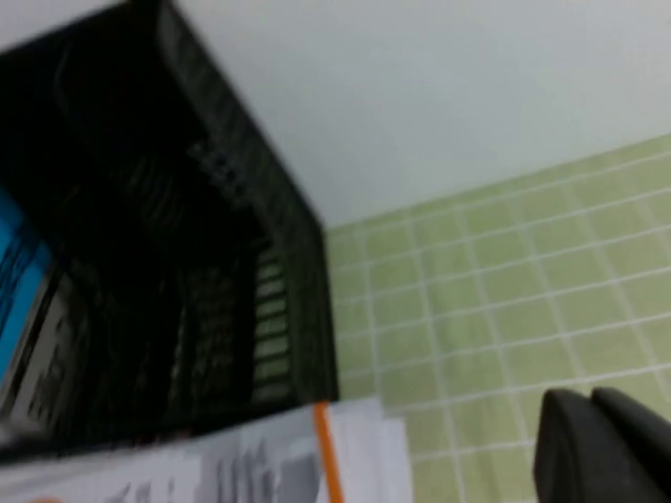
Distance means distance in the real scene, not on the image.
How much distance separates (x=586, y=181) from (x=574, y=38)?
0.436ft

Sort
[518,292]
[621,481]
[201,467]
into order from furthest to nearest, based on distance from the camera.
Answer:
[518,292] > [201,467] > [621,481]

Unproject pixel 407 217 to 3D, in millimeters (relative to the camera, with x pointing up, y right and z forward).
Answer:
(36, 70, 553)

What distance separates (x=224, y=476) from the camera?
0.333 metres

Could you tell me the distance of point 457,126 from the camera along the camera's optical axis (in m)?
0.476

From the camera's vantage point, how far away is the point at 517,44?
0.427 metres

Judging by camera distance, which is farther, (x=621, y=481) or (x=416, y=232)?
(x=416, y=232)

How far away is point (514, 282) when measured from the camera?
1.569 feet

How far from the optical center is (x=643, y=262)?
0.456 meters

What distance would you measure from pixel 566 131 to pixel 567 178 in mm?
53

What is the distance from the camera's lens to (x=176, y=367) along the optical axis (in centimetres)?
51.7

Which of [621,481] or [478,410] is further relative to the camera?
[478,410]

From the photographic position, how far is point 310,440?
12.84 inches

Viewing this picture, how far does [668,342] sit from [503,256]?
0.131 meters

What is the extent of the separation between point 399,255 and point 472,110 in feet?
0.434

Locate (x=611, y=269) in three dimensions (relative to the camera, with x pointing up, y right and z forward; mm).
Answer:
(-8, 204, 460)

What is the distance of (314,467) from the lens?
0.315 meters

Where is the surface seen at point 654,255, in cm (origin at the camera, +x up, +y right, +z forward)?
(0.3, 23.4, 45.7)

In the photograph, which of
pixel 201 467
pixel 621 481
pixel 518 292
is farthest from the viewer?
pixel 518 292

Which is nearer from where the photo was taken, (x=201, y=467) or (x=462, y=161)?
(x=201, y=467)

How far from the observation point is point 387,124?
476 mm

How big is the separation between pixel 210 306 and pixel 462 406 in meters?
0.234

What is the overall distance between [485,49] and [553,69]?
51 millimetres
